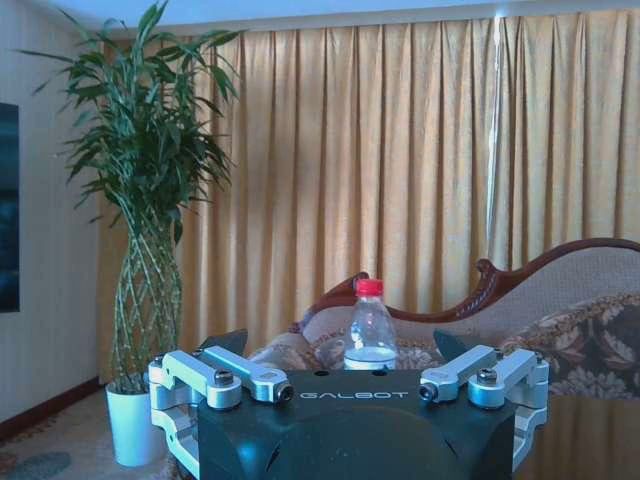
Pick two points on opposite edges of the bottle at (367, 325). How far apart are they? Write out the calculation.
Real size ≈ 5.2 cm
Opposite edges: (351, 325), (393, 325)
Apparent size = 393 − 351 = 42 px
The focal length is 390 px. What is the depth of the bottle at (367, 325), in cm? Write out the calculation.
Distance from the camera = focal length × real size ÷ apparent size = 390 × 5.2 ÷ 42 = 48.3 cm
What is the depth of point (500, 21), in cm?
228.9
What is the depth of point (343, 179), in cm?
243.8
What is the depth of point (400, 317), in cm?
185.0
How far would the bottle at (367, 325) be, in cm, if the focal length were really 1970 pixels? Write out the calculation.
Distance from the camera = focal length × real size ÷ apparent size = 1970 × 5.2 ÷ 42 = 243.9 cm
